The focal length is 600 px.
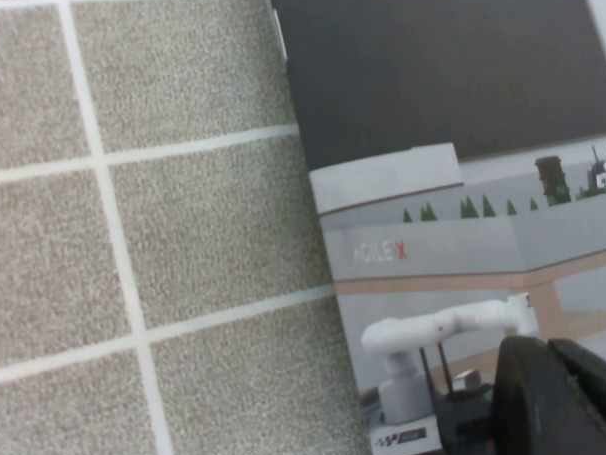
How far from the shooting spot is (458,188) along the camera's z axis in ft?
0.367

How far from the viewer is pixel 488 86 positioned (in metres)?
0.123

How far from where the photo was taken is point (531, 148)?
121 millimetres

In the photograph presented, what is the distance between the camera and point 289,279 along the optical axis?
0.104 m

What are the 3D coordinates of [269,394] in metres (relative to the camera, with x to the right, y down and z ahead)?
(-0.005, 0.027, 0.098)

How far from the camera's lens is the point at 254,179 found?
10.6cm

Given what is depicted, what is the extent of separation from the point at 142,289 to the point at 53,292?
1.3cm

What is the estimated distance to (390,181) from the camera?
0.358ft

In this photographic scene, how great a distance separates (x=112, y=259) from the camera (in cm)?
9.6

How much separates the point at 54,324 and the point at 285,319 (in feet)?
0.118

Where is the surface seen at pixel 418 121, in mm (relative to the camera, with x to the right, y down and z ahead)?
(22, -20, 115)

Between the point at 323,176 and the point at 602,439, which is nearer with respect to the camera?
the point at 602,439

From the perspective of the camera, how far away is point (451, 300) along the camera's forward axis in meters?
0.104

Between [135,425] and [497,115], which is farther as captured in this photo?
[497,115]

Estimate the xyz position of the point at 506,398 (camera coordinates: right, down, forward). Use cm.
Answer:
(3.4, 2.9, 10.3)

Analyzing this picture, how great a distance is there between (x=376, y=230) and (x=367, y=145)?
0.016 metres

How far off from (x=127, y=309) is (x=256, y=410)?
26 millimetres

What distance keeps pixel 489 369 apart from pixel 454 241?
23 millimetres

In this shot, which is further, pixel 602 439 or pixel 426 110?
pixel 426 110

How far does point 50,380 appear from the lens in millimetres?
89
